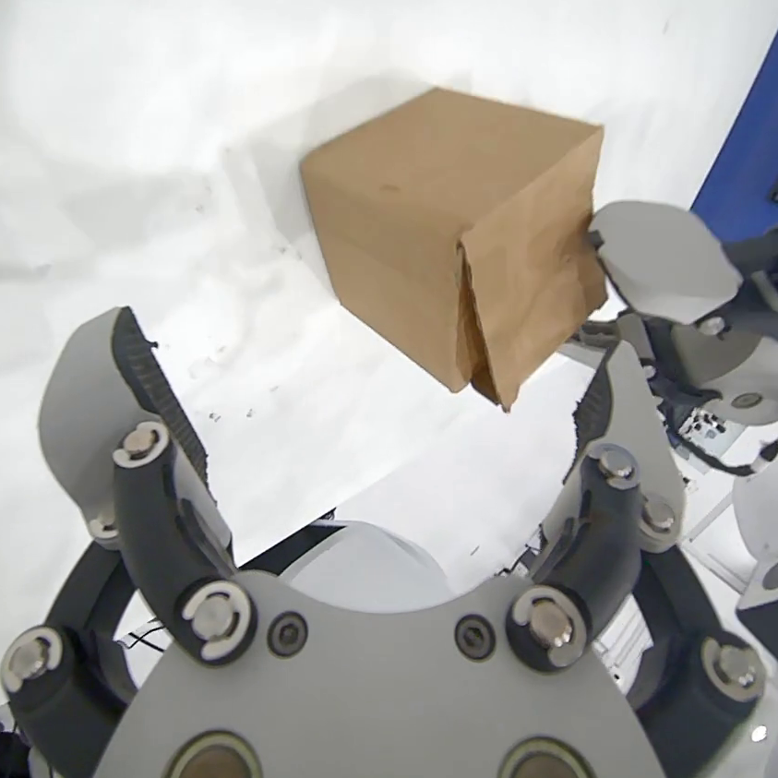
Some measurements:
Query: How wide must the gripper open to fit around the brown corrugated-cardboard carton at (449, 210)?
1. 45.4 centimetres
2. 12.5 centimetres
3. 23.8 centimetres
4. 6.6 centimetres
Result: 2. 12.5 centimetres
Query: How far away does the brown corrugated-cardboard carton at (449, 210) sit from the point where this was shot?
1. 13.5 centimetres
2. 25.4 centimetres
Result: 1. 13.5 centimetres
